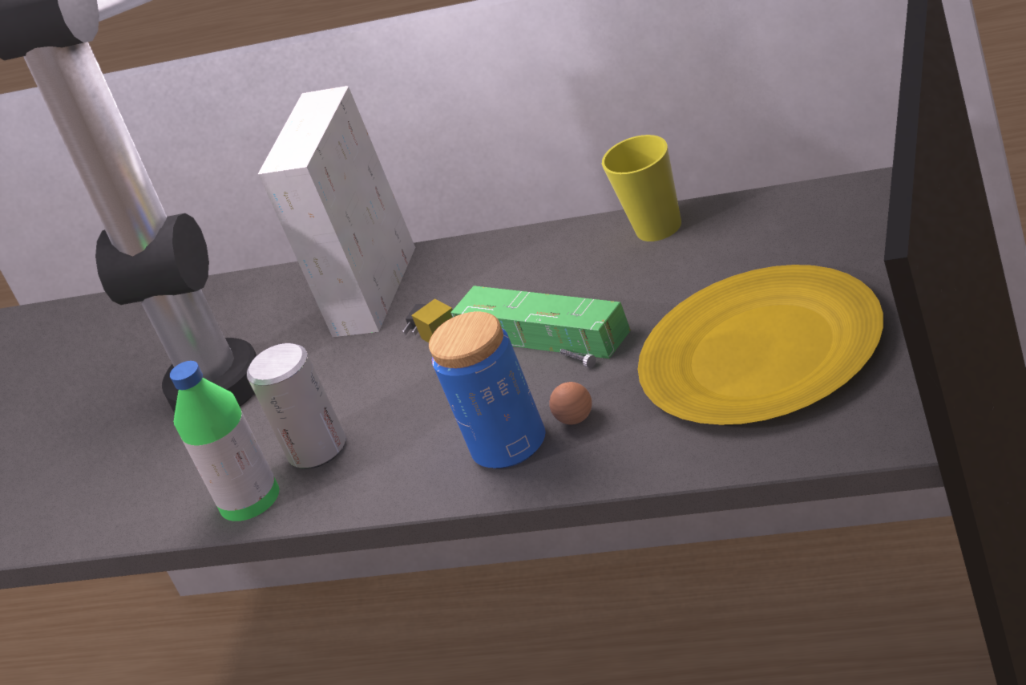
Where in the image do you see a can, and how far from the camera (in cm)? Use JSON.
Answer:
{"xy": [296, 405], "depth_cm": 222.7}

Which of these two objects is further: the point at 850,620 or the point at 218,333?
the point at 850,620

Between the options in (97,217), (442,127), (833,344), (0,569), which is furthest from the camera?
(97,217)

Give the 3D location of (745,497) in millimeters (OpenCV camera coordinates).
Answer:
(219, 146, 2049)

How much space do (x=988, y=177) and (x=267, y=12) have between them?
2.684 m

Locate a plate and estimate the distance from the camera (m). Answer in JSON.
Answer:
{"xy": [760, 344], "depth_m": 2.198}

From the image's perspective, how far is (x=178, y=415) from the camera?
86.09 inches

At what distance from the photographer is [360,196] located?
95.83 inches

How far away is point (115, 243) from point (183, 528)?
0.313 meters

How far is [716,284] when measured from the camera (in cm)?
228.5

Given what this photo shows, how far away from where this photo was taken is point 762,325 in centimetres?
222.2

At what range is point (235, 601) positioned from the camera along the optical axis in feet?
10.905

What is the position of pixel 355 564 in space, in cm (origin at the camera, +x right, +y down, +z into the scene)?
(-23.5, 33.1, 325.8)

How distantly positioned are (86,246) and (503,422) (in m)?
1.028

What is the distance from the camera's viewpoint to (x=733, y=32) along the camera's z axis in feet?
8.434

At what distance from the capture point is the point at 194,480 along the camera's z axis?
2327mm

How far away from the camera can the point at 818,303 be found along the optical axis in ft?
7.271

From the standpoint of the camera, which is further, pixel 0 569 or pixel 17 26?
pixel 0 569

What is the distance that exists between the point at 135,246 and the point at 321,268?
8.39 inches
